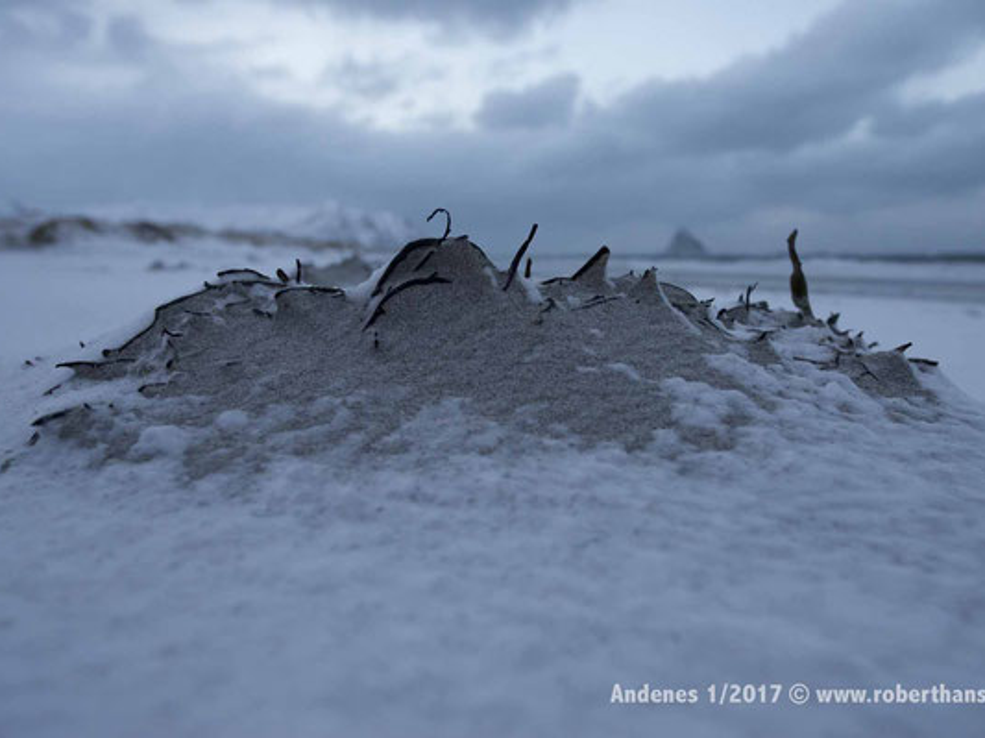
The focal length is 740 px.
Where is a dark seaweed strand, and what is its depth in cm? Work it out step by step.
Position in the image: (158, 319)
Edge pixels: (102, 356), (220, 285)
Apparent span = sqrt((220 - 102)**2 + (356 - 285)**2) = 138 px
True span ~ 10.8 cm
Depth = focal length * true span / apparent span = 740 * 10.8 / 138 = 57.9 cm
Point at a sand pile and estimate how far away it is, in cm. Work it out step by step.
Position in the image: (464, 363)
Edge pixels: (65, 363), (930, 370)
Apparent span = sqrt((930 - 65)**2 + (370 - 363)**2) = 865 px
True span ~ 60.3 cm
Depth = focal length * true span / apparent span = 740 * 60.3 / 865 = 51.6 cm
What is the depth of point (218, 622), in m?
0.301
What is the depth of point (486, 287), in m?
0.552
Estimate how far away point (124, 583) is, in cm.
32.4
